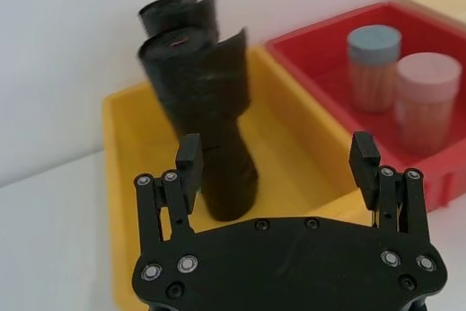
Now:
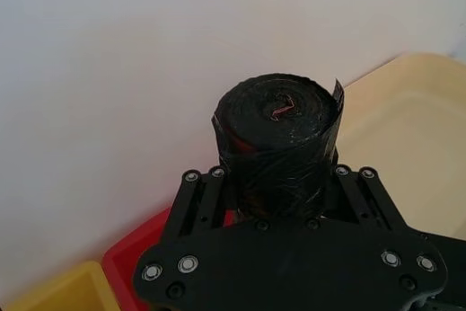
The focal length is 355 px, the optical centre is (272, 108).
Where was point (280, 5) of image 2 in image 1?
out of view
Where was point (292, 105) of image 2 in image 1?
moved
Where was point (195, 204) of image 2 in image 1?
on the gripper
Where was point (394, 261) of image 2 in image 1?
on the gripper
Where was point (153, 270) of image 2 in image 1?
on the gripper
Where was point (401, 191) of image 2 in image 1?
out of view
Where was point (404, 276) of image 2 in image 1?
on the gripper
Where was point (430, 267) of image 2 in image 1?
on the gripper
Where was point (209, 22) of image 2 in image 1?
out of view
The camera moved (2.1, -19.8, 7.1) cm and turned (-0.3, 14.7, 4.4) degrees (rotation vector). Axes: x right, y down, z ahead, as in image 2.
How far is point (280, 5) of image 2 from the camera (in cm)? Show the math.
Same point in image 1: out of view, so can't triangulate
Estimated depth ≈ 38.7 cm
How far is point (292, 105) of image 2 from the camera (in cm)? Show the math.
Same point in image 1: it moved, so can't triangulate
Estimated depth ≈ 13.6 cm
